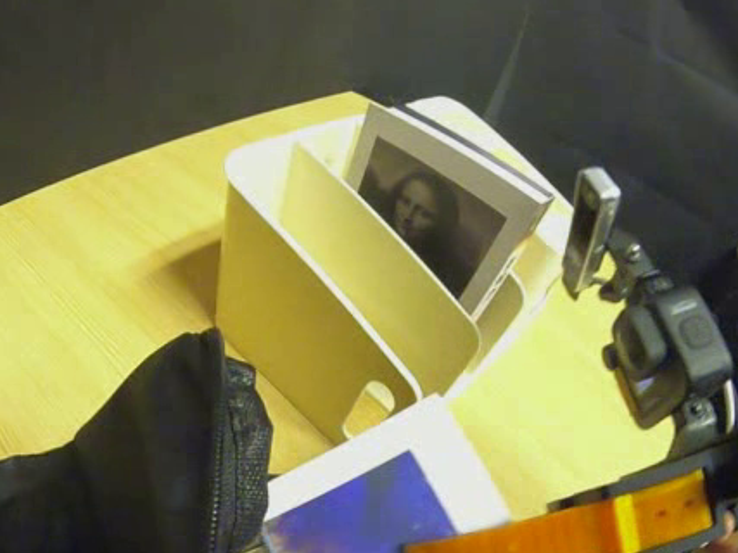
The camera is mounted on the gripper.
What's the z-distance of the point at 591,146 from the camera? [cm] The z-distance from the camera to the point at 591,146 is 107.4 cm.
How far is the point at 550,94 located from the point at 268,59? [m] The vector from the point at 550,94 to the point at 268,59 has a length of 0.633 m.
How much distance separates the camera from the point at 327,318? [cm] The range from the camera to the point at 327,318 is 38.5 cm.
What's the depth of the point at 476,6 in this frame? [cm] Looking through the camera, the point at 476,6 is about 95.9 cm away.
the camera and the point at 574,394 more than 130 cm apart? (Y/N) N.
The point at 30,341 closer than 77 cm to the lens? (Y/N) Y.
